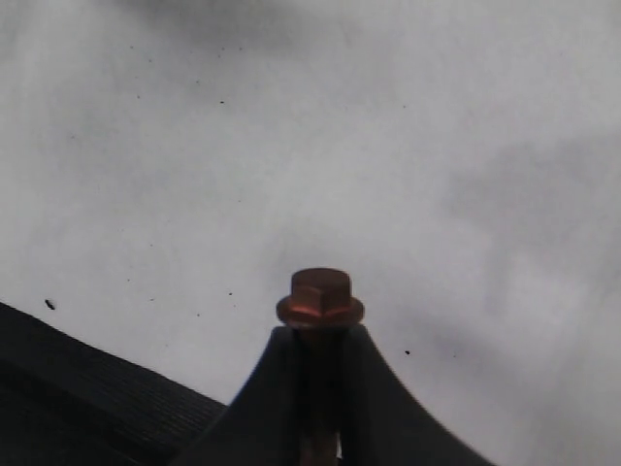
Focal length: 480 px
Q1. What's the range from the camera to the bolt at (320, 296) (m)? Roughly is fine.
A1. about 0.10 m

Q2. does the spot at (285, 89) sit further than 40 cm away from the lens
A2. no

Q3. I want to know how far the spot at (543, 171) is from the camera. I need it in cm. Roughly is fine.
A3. about 23 cm

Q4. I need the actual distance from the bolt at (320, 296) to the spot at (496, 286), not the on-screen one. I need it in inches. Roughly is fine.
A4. about 6 in

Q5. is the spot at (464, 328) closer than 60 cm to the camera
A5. yes

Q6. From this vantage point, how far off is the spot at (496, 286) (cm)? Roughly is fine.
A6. about 24 cm

